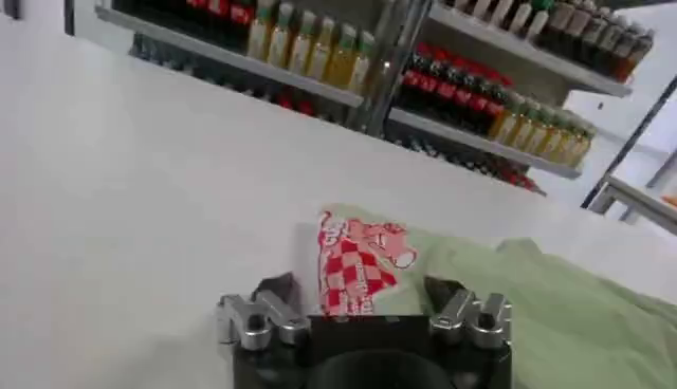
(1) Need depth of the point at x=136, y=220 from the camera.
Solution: 22.9 cm
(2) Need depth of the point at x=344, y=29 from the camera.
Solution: 120.7 cm
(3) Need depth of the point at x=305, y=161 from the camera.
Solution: 40.9 cm
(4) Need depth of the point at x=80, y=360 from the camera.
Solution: 14.5 cm
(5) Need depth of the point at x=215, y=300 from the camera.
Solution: 19.6 cm
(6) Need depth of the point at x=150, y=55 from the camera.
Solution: 131.6 cm
